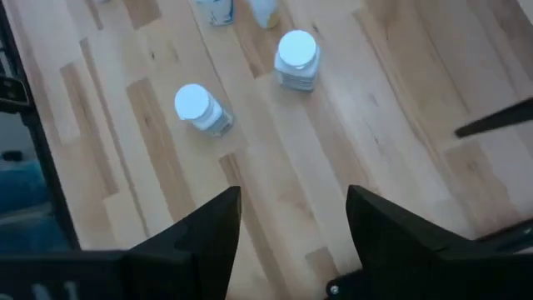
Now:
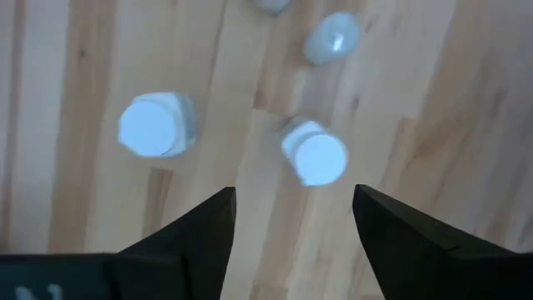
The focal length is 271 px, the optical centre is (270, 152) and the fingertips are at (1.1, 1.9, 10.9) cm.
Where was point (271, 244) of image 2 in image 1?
[336, 161]
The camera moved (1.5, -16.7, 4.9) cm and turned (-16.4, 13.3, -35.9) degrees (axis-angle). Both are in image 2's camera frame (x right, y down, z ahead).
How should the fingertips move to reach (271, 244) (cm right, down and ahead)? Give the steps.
In image 1: (336, 161)
Lens distortion: small
Without the rotation = (336, 161) rotated by (16.4, -13.3, 35.9) degrees = (282, 106)
Parallax in y = 106 - 244 = -138 px
Pixels from centre = 106 - 152 = -46 px
Depth = (focal length · move down - pixels from centre · move ahead) / parallax = (271 · (-16.7) - (-46) · 4.9) / (-138) = (-4525.7 - (-225.4)) / (-138) = -4300.3 / (-138) = 31.2 cm
Right of the camera ≈ 0.0 cm
Down from the camera ≈ 10.7 cm
Offset = (right, down, depth) - fingertips = (0.0, 10.7, 31.2) - (1.1, 1.9, 10.9) = (-1.1, 8.8, 20.3) cm
Is that point where the fingertips would close? no
